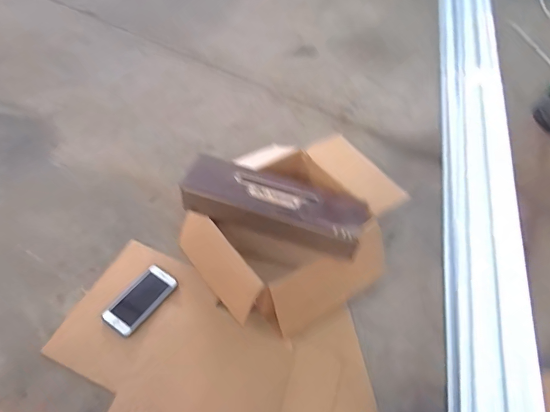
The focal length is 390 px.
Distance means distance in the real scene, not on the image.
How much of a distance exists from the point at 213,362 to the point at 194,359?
0.132 feet

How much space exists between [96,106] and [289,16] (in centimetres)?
87.7

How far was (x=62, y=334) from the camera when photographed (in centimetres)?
80.7

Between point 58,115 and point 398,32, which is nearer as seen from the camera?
point 58,115

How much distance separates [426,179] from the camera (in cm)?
122.7

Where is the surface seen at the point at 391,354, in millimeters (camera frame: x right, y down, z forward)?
(249, 319, 839)

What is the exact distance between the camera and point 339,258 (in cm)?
81.7

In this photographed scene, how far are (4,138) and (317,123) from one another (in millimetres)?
960

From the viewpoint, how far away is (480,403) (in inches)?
24.67

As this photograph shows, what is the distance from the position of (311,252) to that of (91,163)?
0.69 metres

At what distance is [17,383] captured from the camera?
753 mm

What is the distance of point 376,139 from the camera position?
4.295 feet

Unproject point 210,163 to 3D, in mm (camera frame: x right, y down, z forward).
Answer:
(-134, -89, 812)

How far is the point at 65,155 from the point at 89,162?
79 millimetres

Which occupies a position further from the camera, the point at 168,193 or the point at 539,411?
the point at 168,193

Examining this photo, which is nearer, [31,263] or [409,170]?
[31,263]

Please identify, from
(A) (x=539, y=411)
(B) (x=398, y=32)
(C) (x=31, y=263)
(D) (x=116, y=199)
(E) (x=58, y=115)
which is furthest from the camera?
(B) (x=398, y=32)

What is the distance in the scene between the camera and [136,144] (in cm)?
113.5

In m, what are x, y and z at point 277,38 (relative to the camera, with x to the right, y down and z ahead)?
(0.011, -0.651, 1.521)

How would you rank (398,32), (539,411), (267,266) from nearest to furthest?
1. (539,411)
2. (267,266)
3. (398,32)

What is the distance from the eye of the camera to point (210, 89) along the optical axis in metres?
1.31

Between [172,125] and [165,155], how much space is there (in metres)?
0.13

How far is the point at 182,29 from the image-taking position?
6.052 feet
